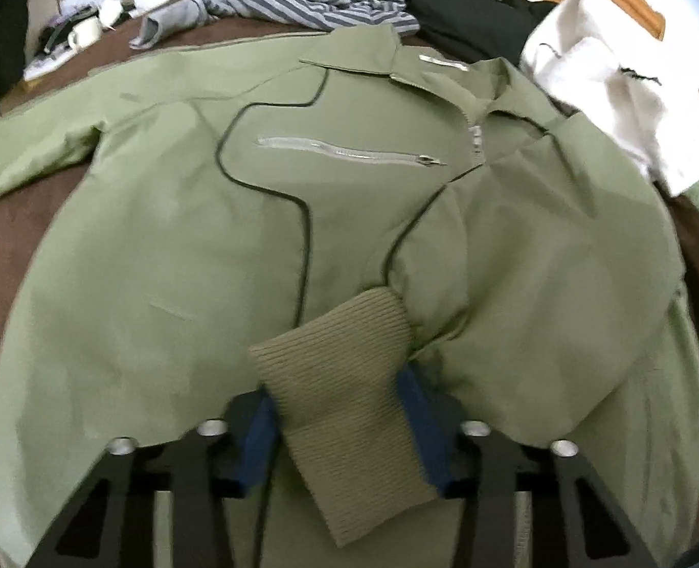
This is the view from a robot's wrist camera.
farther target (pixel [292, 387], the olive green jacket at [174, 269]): the olive green jacket at [174, 269]
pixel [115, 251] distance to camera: 12.0 cm
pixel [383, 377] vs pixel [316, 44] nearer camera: pixel [383, 377]
